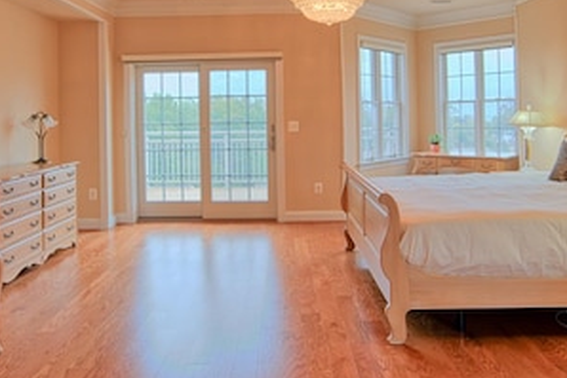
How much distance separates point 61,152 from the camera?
19.1ft

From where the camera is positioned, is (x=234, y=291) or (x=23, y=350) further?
(x=234, y=291)

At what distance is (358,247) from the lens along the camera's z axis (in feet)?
13.5

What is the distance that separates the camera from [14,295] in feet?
12.5

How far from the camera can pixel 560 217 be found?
2.88m

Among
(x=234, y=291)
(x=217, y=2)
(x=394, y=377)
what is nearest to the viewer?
(x=394, y=377)

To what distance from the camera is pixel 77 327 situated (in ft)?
10.5

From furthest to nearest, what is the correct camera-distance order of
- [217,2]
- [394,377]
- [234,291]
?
[217,2], [234,291], [394,377]

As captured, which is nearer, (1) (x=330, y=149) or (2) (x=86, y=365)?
(2) (x=86, y=365)

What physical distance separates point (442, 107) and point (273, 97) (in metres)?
2.43

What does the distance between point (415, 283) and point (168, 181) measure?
4052 millimetres

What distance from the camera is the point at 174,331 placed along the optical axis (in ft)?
10.3

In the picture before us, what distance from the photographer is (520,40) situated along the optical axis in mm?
5630

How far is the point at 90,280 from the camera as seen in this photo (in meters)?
4.08

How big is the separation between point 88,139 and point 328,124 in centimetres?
272

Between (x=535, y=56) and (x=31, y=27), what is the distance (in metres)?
5.23

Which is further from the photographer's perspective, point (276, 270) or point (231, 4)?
point (231, 4)

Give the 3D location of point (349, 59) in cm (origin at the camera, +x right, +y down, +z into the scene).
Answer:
(78, -156, 598)

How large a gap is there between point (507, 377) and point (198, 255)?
9.23ft

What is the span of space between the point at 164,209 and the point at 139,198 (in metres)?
0.33

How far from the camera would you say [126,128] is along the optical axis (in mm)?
6048

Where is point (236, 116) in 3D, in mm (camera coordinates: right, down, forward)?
(-556, -890, 6088)

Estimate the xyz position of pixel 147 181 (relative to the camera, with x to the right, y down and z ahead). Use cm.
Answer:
(-165, -13, 632)
